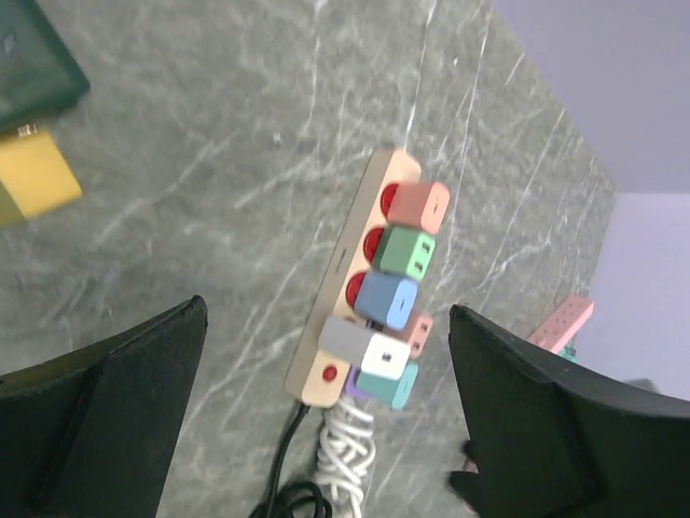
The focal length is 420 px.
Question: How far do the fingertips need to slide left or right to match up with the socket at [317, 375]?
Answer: Left: 1.8 cm

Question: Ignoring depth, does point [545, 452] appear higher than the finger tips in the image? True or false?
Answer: False

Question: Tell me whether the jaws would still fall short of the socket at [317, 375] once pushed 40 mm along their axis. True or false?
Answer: True

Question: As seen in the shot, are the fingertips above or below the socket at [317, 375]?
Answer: Above

